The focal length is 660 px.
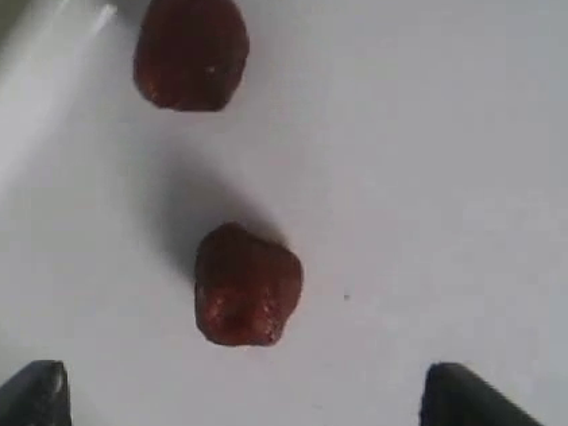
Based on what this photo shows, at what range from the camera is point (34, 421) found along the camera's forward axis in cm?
9.7

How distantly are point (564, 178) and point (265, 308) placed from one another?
0.238 feet

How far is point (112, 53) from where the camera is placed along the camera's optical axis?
0.524 feet

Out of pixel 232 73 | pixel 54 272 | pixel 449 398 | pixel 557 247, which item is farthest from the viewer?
pixel 54 272

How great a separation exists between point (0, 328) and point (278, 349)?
0.264 feet

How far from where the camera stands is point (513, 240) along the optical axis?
0.16 meters

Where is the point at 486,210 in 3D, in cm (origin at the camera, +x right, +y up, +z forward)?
(4.7, 0.0, 15.7)

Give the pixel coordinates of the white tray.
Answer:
(463,132)

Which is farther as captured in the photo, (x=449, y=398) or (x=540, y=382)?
(x=540, y=382)

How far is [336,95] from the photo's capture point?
0.16 meters

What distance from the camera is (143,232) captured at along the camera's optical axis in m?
0.17

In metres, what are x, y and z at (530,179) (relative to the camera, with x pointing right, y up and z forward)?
(0.055, 0.007, 0.154)

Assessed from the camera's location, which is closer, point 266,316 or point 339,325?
point 266,316

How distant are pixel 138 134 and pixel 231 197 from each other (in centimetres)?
2.8

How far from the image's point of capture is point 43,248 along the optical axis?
0.581ft

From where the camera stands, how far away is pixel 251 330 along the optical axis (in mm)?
150

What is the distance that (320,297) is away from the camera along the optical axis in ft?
0.55

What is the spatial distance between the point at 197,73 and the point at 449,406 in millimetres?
78
